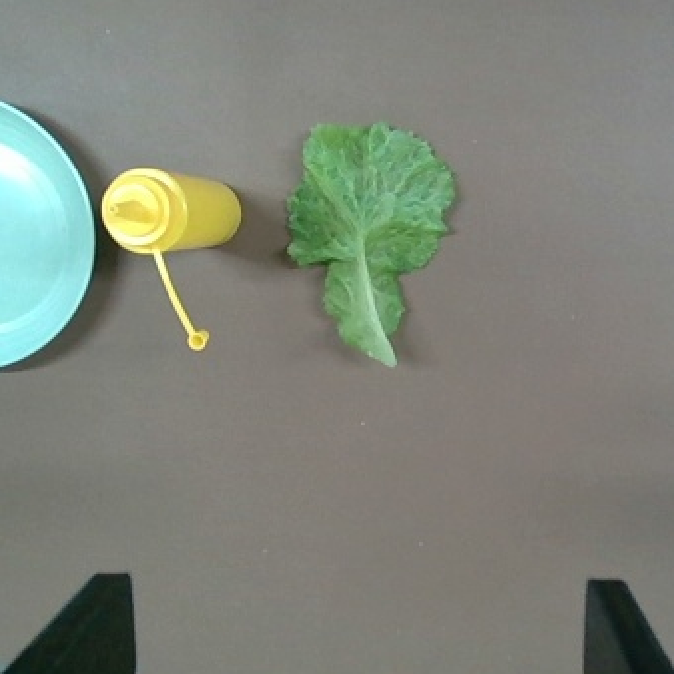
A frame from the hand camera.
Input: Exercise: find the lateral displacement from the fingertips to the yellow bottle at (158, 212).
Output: 12.6 centimetres to the left.
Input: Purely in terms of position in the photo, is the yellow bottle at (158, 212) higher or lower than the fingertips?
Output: Higher.
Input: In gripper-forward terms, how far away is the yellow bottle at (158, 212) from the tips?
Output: ~26.3 centimetres.
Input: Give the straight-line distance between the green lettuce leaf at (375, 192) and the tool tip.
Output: ~40.8 centimetres.
